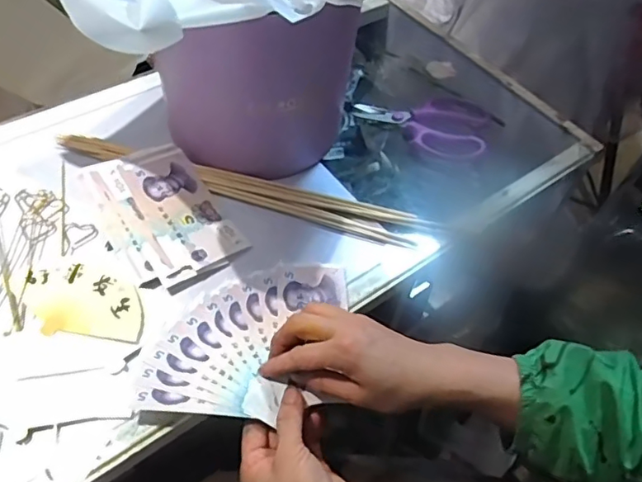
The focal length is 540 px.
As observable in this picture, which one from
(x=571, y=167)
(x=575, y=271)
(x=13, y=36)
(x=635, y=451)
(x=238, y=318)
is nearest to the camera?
(x=635, y=451)

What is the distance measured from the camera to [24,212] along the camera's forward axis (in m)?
0.515

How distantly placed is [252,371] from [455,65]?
0.485 metres

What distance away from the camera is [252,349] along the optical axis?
1.477 ft

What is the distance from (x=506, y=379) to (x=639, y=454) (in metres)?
0.098

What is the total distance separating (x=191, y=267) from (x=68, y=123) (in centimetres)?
24.4

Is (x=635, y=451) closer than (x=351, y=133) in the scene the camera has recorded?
Yes

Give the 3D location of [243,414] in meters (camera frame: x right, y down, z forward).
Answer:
(-0.059, 0.132, 0.410)

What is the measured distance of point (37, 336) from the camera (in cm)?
44.1

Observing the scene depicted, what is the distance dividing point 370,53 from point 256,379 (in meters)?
0.523

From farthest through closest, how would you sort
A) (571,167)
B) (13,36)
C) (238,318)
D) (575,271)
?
1. (575,271)
2. (13,36)
3. (571,167)
4. (238,318)

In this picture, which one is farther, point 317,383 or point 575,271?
point 575,271

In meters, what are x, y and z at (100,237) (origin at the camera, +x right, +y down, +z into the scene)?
(-0.206, -0.003, 0.504)

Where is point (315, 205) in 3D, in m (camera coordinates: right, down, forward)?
(-0.005, -0.036, 0.546)

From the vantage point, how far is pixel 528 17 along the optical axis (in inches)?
29.18

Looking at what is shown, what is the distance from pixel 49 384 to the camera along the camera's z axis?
420 mm

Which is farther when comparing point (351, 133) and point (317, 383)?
point (351, 133)

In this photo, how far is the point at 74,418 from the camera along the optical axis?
41.0 centimetres

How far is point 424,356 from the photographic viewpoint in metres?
0.413

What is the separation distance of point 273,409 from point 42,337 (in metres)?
0.200

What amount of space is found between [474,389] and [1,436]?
35.2 centimetres

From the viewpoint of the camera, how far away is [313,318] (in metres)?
0.416

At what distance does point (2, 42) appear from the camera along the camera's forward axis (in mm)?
799
